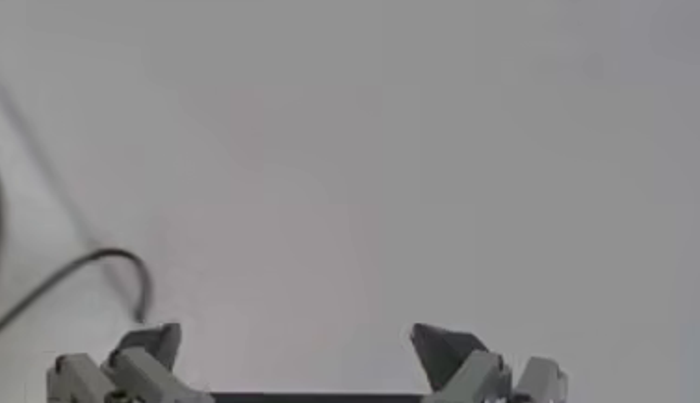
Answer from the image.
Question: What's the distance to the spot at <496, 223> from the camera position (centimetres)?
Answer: 35.9

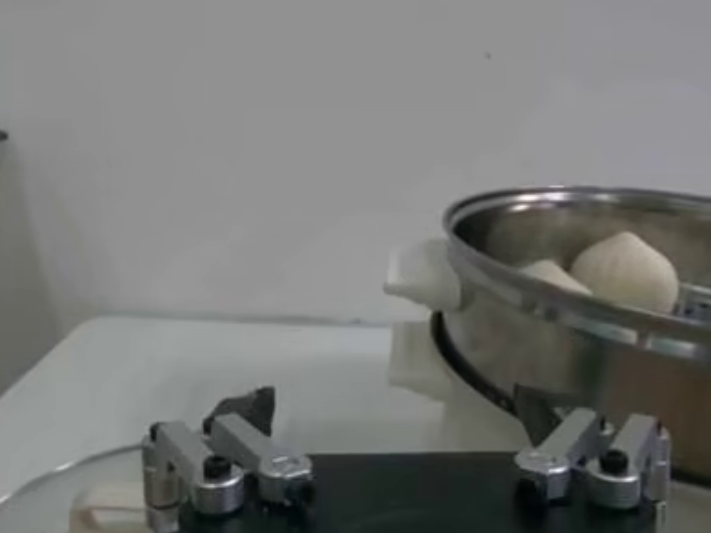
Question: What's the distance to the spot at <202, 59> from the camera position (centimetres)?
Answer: 65.3

